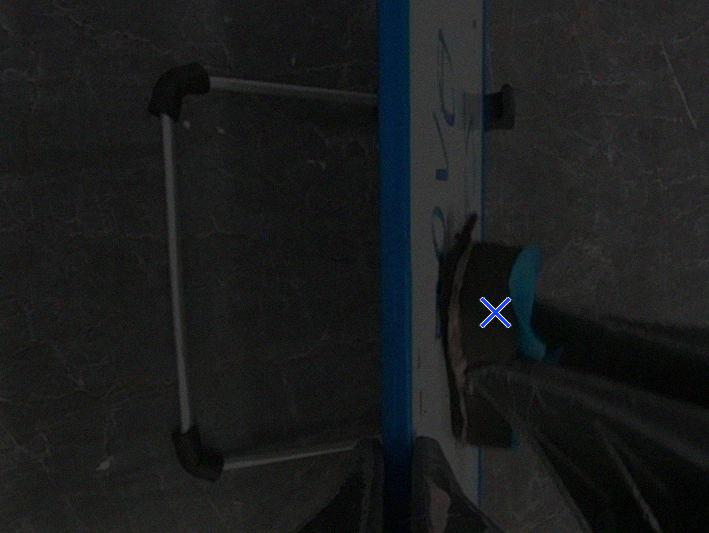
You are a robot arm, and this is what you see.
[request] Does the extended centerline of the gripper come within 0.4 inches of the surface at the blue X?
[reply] nope
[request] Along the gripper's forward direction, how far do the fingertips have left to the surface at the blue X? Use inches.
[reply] 1.8 inches
